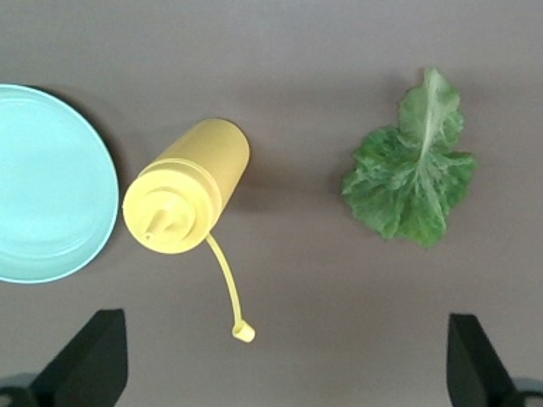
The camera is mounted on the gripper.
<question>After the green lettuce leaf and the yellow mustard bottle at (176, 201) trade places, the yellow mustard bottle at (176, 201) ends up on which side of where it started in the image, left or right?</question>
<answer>Right.</answer>
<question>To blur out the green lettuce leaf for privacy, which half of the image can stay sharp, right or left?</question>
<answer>Left.</answer>
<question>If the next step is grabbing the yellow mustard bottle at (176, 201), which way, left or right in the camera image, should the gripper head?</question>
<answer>Left.</answer>
